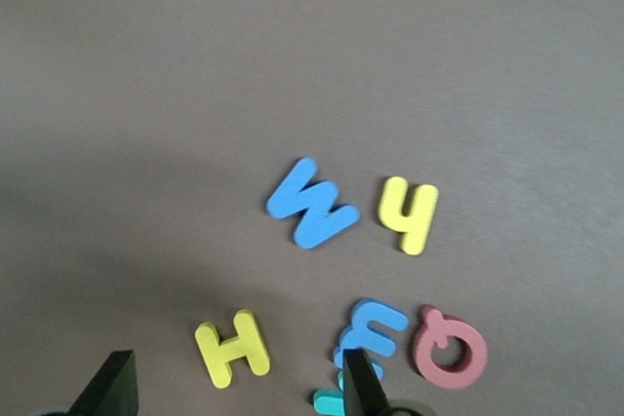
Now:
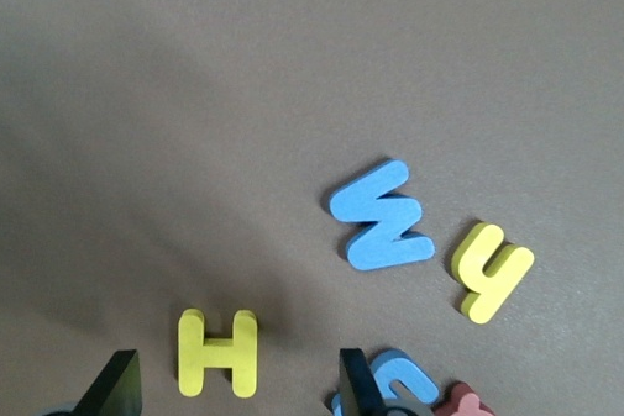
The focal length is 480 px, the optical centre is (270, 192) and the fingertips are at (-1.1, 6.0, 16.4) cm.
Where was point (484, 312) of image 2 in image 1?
[417, 245]
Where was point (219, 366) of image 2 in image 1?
[236, 357]
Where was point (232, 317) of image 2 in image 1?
[233, 318]
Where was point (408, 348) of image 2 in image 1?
[374, 294]
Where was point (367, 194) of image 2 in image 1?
[292, 191]
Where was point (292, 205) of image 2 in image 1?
[244, 219]
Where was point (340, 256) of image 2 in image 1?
[293, 243]
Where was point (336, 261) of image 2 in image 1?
[292, 247]
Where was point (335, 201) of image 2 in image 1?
[272, 205]
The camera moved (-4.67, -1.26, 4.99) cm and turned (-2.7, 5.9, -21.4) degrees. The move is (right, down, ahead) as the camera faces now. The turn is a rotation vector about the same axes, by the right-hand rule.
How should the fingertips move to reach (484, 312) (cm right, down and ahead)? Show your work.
Same point in image 1: (417, 245)
Lens distortion: small
Corrected for the turn = (417, 245) rotated by (2.7, -5.9, 21.4) degrees = (341, 261)
Disparity in x = 341 - 484 = -143 px
Pixels from centre = 341 - 270 = 71 px
Depth = (focal length * move right - pixels from centre * move ahead) / disparity = (480 * (-4.67) - 71 * 4.99) / (-143) = (-2241.6 - 354.29) / (-143) = -2595.89 / (-143) = 18.2 cm
Right of the camera ~ 8.2 cm
Down from the camera ~ 4.6 cm
From the fingertips = (right, down, depth) - fingertips = (8.2, 4.6, 18.2) - (-1.1, 6.0, 16.4) = (9.3, -1.4, 1.8) cm
Between the fingers? no
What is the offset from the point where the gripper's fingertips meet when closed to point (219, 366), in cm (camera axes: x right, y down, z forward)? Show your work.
Same point in image 1: (236, 357)
Lens distortion: small
Corrected for the turn = (236, 357) rotated by (2.7, -5.9, 21.4) degrees = (133, 303)
Disparity in x = 133 - 219 = -86 px
Pixels from centre = 133 - 270 = -137 px
Depth = (focal length * move right - pixels from centre * move ahead) / disparity = (480 * (-4.67) - (-137) * 4.99) / (-86) = (-2241.6 - (-683.63)) / (-86) = -1557.97 / (-86) = 18.1 cm
Right of the camera = (x - centre x) * depth / focal length = (219 - 270) * 18.1 / 480 = -1.9 cm
Down from the camera = (y - centre y) * depth / focal length = (366 - 192) * 18.1 / 480 = 6.6 cm
From the fingertips = (right, down, depth) - fingertips = (-1.9, 6.6, 18.1) - (-1.1, 6.0, 16.4) = (-0.8, 0.6, 1.7) cm
Between the fingers? no
